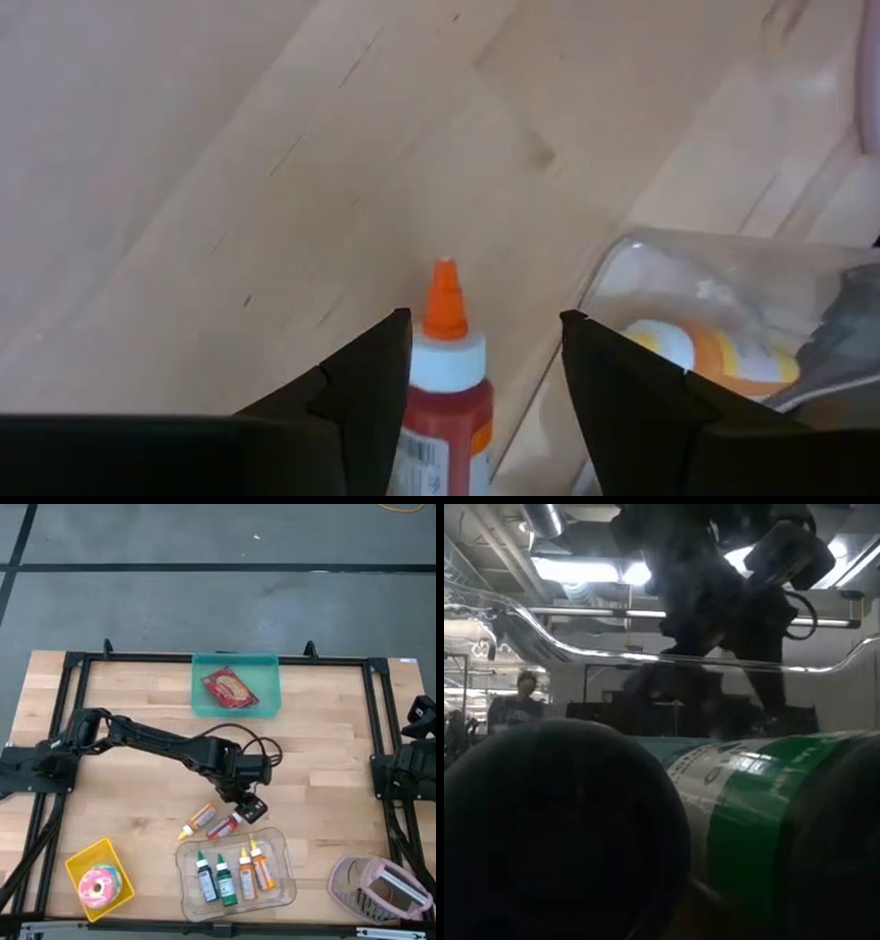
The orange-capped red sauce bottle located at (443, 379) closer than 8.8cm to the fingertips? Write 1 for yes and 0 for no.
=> 1
